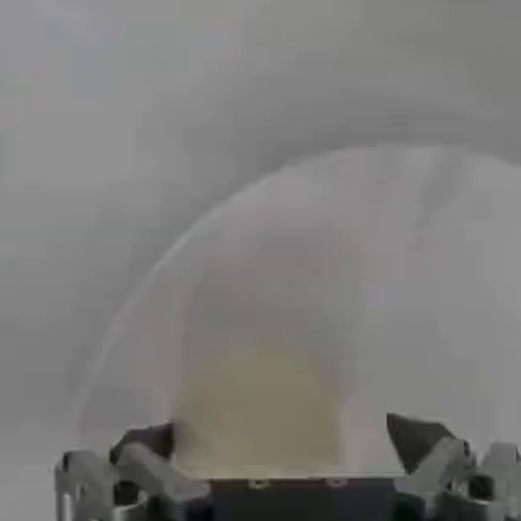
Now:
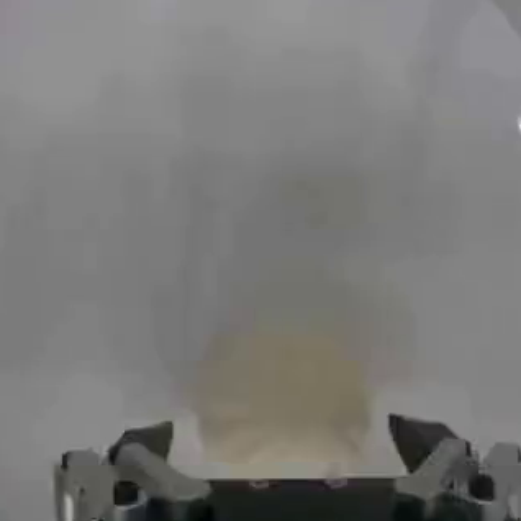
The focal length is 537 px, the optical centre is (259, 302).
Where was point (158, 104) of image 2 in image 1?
[313, 329]
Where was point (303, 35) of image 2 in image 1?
[447, 265]
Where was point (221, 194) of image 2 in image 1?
[364, 410]
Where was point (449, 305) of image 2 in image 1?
out of view
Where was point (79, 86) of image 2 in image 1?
[248, 315]
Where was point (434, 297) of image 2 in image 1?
out of view
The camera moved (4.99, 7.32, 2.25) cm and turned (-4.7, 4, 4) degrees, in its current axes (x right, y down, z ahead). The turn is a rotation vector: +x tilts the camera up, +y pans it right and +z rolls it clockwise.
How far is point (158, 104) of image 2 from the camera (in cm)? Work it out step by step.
Match in image 1: (313, 329)
Lens distortion: small
Without the rotation = (313, 329) rotated by (4.7, -4, -4) degrees = (276, 282)
Parallax in y = 282 − 104 = 178 px
Pixels from centre = 282 − 302 = -20 px
Depth = (focal length × move down − pixels from centre × move ahead) ÷ parallax = (537 × 7.32 − (-20) × 2.25) ÷ 178 = (3930.84 − (-45)) ÷ 178 = 3975.84 ÷ 178 = 22.3 cm
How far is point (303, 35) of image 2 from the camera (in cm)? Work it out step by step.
Match in image 1: (447, 265)
Lens distortion: small
Without the rotation = (447, 265) rotated by (4.7, -4, -4) degrees = (403, 210)
Parallax in y = 210 − 35 = 175 px
Pixels from centre = 210 − 302 = -92 px
Depth = (focal length × move down − pixels from centre × move ahead) ÷ parallax = (537 × 7.32 − (-92) × 2.25) ÷ 175 = (3930.84 − (-207)) ÷ 175 = 4137.84 ÷ 175 = 23.6 cm
